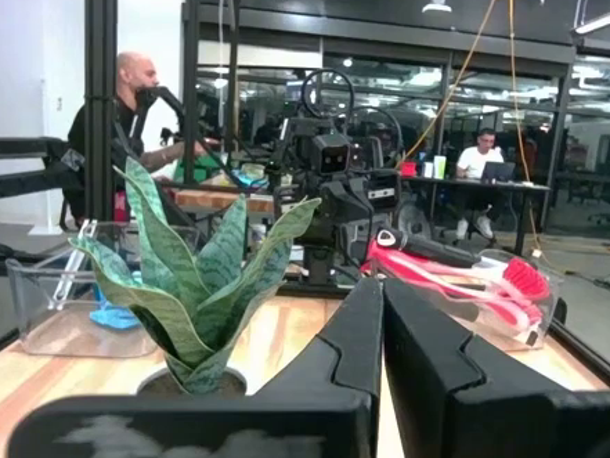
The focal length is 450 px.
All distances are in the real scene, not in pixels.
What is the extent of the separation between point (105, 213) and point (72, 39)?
3820mm

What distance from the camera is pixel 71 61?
12.755 feet

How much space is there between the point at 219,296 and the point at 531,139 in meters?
4.76

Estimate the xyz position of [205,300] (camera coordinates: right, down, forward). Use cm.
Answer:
(-6.6, 4.8, 31.0)

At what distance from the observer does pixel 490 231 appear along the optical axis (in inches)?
175.34

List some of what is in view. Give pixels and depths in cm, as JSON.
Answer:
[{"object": "table", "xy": [281, 350], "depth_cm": 58.1}]

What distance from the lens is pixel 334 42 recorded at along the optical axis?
420.6 centimetres

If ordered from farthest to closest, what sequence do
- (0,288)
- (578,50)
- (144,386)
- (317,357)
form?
(578,50) > (0,288) > (144,386) > (317,357)

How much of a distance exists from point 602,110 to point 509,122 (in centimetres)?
107.2

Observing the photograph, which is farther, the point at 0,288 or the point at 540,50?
the point at 540,50

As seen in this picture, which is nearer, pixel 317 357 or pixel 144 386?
pixel 317 357

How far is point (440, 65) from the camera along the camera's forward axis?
13.768 feet

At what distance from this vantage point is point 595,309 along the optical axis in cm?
317.6

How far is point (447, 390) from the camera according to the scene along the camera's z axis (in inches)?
2.40

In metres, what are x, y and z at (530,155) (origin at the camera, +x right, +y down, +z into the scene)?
(2.294, -0.747, 4.367)

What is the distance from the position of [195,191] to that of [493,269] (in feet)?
4.77

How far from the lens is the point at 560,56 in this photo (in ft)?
13.34

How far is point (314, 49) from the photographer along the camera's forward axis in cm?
425.3
